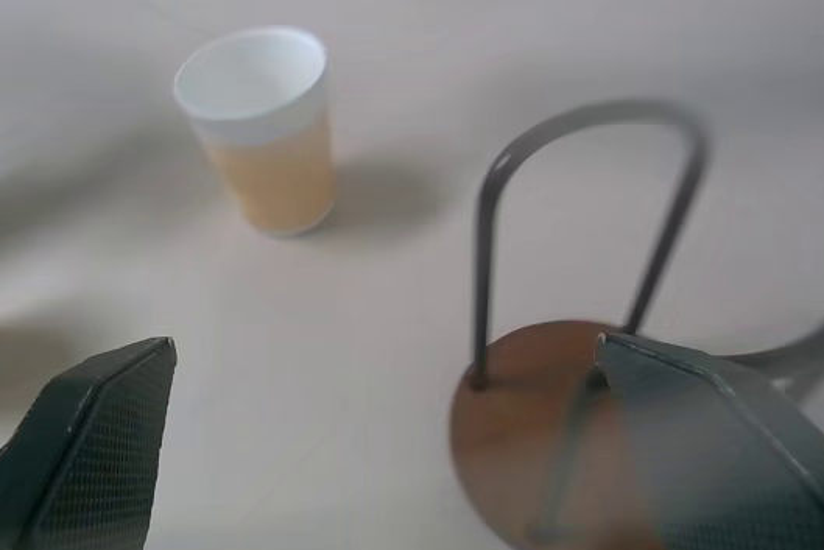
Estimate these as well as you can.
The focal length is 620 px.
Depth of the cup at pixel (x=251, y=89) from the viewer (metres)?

0.308 m

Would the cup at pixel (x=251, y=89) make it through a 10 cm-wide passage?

yes

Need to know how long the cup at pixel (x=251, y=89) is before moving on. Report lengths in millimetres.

101 mm

